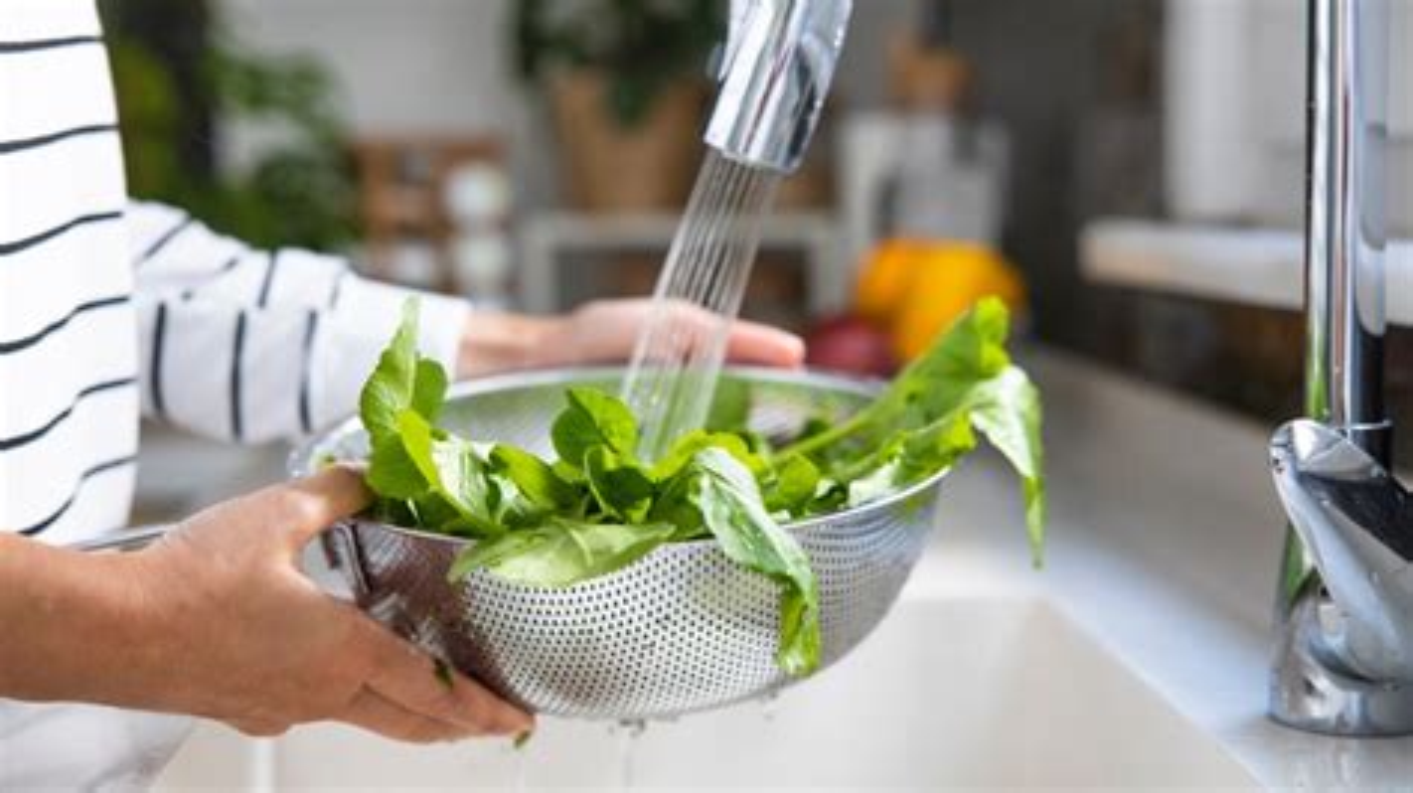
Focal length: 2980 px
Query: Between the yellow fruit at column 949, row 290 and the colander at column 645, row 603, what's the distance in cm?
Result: 88
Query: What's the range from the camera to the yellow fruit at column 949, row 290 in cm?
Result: 181
